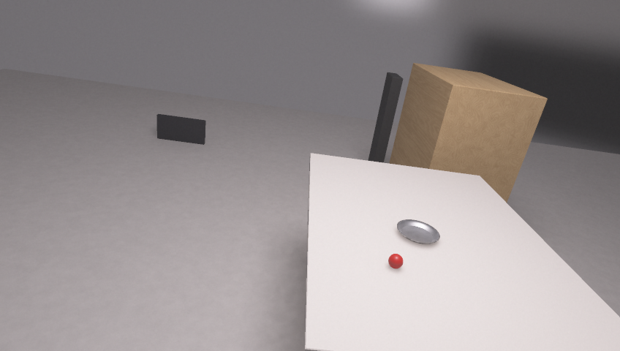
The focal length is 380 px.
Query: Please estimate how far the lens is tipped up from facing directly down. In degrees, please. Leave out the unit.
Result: 66
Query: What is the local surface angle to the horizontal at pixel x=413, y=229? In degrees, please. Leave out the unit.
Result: 0
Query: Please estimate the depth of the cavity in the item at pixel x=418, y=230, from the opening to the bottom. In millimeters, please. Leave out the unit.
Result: 15
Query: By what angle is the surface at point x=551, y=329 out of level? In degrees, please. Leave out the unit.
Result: 0
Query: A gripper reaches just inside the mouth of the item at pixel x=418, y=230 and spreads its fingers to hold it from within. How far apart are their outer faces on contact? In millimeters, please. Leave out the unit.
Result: 140
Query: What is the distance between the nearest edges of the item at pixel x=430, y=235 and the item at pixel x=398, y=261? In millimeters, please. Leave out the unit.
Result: 138
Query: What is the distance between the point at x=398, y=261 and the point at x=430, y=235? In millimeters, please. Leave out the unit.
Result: 280
